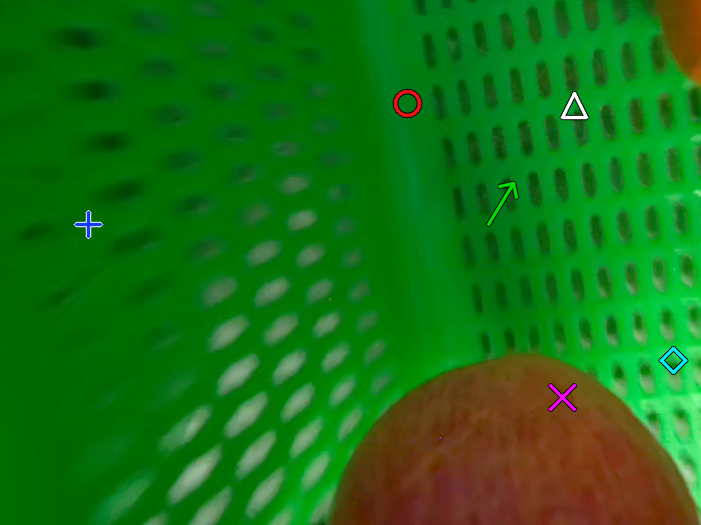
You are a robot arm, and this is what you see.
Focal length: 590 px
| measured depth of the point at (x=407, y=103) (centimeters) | 15.0 |
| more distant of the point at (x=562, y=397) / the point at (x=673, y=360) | point at (x=673, y=360) |
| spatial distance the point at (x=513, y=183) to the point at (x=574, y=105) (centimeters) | 2.4 |
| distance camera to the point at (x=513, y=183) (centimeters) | 14.3 |
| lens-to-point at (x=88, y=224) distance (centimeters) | 10.0 |
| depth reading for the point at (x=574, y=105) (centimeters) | 13.2 |
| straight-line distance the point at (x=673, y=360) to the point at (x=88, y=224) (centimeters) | 12.4 |
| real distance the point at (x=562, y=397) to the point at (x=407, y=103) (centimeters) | 9.0 |
